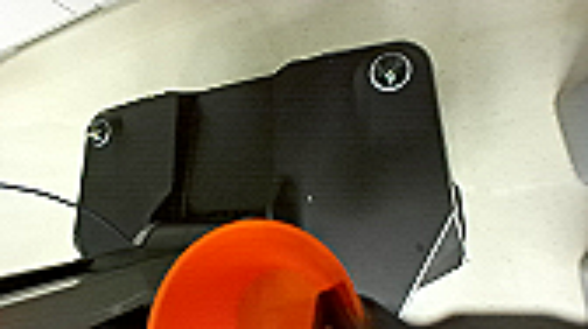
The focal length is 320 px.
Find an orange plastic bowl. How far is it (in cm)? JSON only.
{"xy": [246, 278], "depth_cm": 16.4}
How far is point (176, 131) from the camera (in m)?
0.560
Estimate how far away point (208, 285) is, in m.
0.149
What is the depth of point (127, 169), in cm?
58.1
